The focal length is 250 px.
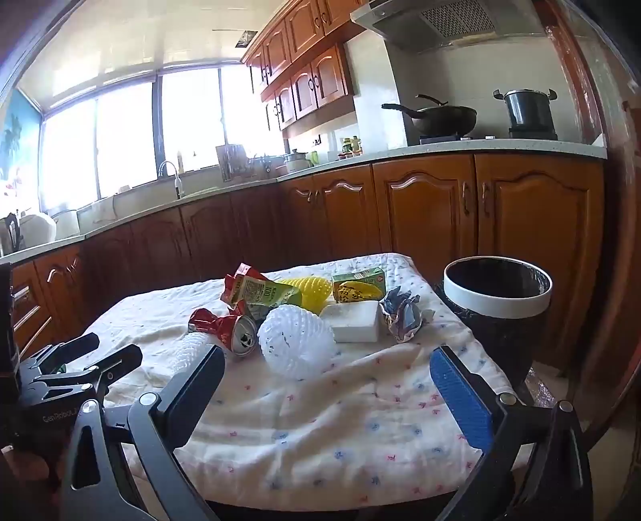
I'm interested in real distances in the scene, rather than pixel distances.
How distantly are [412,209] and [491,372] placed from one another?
2.482 ft

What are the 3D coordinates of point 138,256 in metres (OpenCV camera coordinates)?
(-1.146, -0.109, 1.190)

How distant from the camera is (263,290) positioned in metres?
0.36

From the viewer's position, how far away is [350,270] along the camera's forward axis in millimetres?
512

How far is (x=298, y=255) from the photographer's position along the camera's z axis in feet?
5.48

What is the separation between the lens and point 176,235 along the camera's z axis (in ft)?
4.32

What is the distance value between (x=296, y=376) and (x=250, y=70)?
8.508 ft

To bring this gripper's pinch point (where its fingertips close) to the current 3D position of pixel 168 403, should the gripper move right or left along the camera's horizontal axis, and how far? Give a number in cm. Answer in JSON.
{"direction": "left", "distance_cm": 5.3}

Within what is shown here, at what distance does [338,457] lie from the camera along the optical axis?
147mm

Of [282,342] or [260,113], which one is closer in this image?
[282,342]

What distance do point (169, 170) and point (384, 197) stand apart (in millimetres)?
1772

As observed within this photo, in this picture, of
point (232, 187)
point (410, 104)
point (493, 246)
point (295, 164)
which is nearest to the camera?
point (493, 246)

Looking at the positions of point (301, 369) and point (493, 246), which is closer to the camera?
point (301, 369)

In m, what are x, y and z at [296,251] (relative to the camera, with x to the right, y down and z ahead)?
(-0.198, -0.154, 1.679)

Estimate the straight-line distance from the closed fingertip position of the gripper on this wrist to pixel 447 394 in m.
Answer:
0.07

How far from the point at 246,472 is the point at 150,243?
1.52 meters

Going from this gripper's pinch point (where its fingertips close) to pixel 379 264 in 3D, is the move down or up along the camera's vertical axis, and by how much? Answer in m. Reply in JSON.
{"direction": "up", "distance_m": 0.058}

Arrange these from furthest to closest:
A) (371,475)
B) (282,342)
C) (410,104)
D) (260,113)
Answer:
(260,113), (410,104), (282,342), (371,475)

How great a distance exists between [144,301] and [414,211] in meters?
0.93

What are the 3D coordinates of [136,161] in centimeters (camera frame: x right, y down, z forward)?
(-163.5, -97.6, 150.0)

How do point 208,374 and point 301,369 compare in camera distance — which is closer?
point 208,374

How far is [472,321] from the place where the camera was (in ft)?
0.92

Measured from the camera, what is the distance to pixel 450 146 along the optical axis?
61.9 cm

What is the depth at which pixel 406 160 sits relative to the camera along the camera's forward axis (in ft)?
2.58

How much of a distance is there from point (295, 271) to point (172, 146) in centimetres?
200.2

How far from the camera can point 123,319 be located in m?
0.46

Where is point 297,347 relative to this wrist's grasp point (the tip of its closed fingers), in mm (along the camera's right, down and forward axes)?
(-27, 31, 91)
